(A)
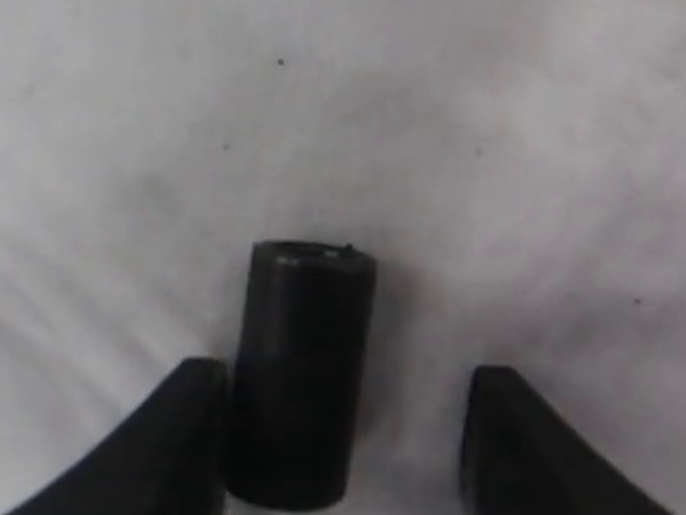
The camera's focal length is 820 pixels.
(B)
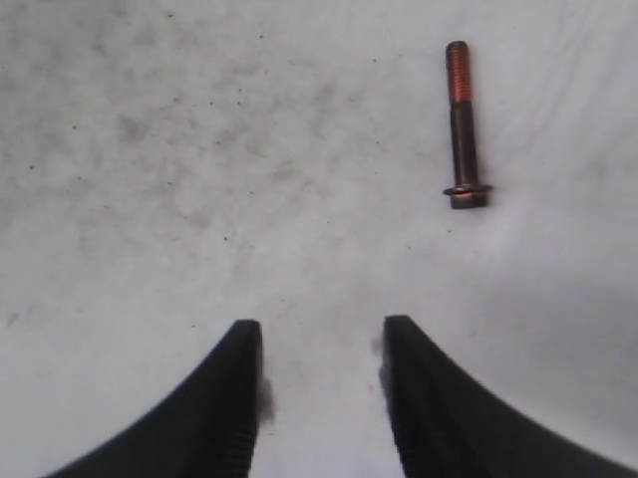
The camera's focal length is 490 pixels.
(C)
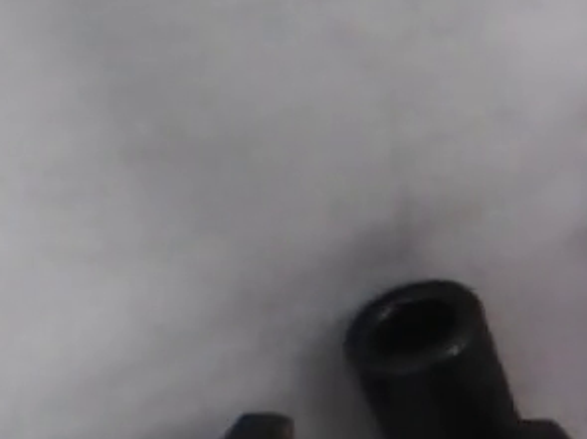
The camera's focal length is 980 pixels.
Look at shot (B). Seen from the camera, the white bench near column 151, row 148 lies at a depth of 267 millimeters.
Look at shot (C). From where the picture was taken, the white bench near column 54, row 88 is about 109 millimeters away.
